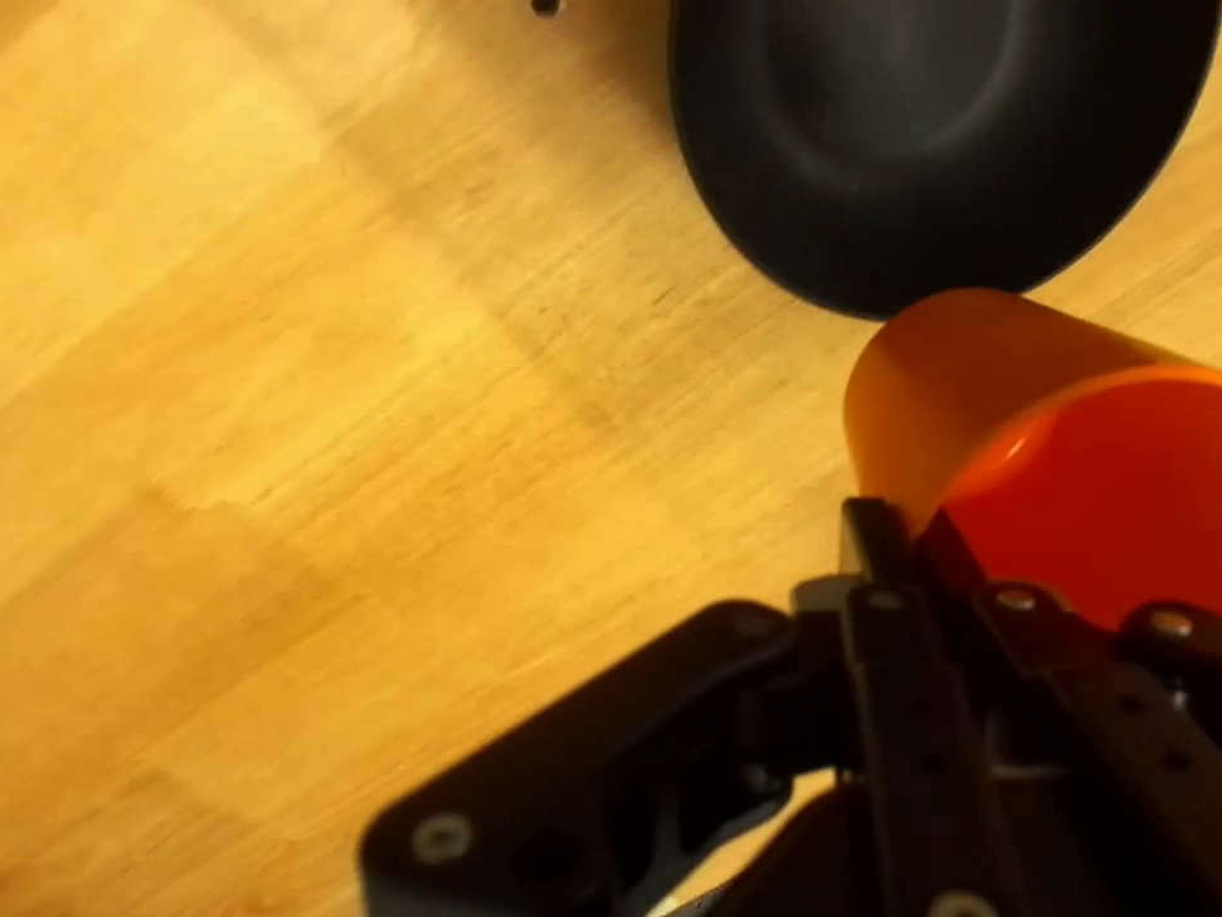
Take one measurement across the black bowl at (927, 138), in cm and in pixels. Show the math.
Physical span ≈ 15.7 cm
Opposite edges: (686, 158), (1165, 158)
Apparent span = 1165 − 686 = 479 px
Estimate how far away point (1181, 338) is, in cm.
42.1
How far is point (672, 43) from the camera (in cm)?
26.2
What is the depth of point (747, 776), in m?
0.123
